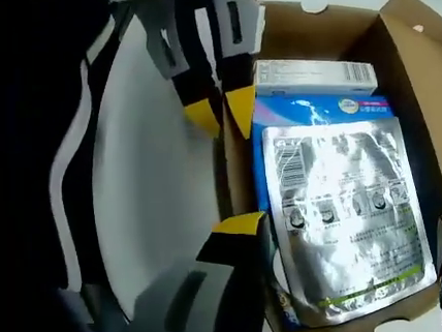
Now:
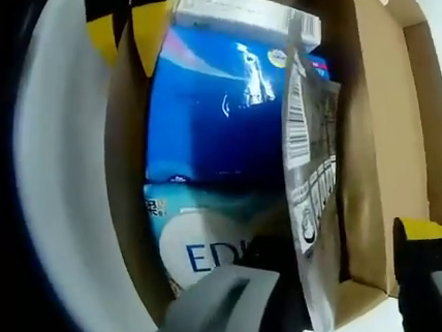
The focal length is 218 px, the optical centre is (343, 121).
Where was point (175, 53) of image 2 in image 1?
[263, 117]
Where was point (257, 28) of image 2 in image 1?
[324, 86]
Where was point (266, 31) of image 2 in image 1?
[332, 87]
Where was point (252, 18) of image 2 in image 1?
[317, 78]
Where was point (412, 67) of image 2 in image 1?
out of view
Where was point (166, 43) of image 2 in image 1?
[255, 112]
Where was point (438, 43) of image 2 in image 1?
out of view
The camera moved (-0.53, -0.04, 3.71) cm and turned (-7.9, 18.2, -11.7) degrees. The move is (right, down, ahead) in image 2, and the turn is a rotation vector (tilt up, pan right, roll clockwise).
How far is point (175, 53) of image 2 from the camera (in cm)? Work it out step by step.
Same point in image 1: (263, 117)
Lens distortion: too large to triangulate
Depth: about 9.9 cm
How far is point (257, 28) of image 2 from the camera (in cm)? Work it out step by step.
Same point in image 1: (324, 86)
Lens distortion: too large to triangulate
Depth: about 13.5 cm
